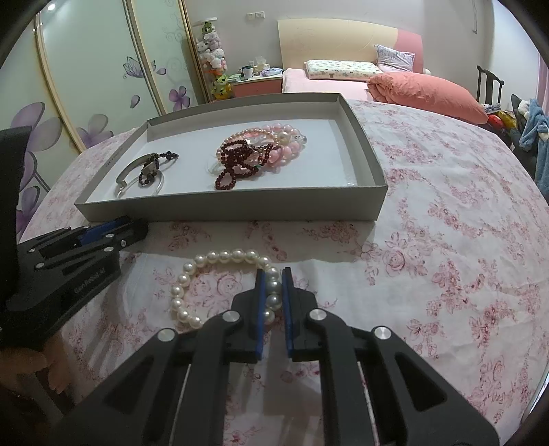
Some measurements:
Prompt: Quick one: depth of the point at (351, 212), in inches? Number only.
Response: 5.6

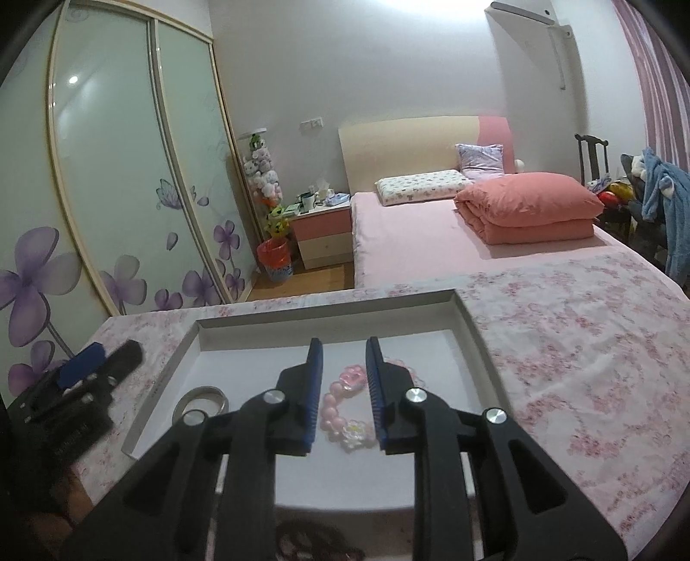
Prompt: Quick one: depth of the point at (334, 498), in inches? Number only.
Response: 5.6

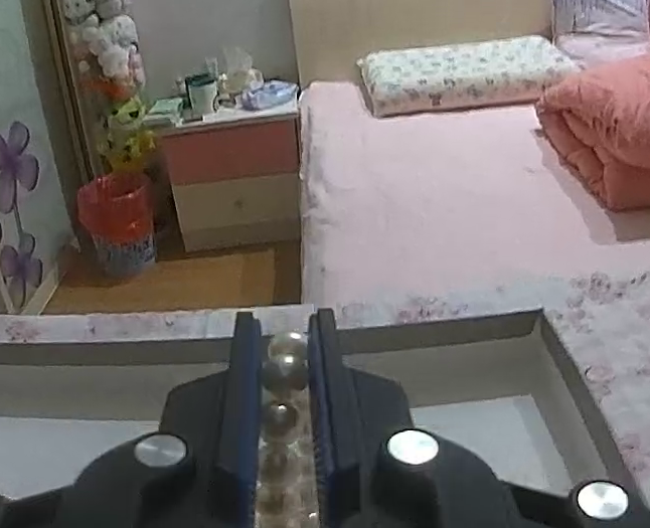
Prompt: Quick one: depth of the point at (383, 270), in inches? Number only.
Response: 41.4

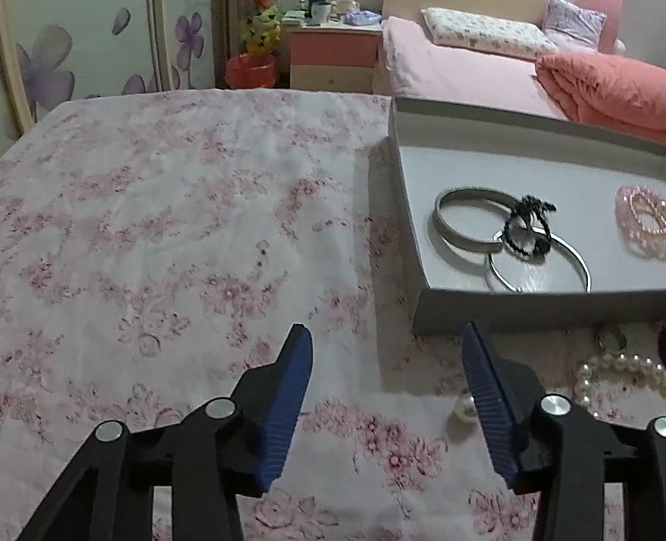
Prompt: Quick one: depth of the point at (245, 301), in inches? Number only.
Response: 8.0

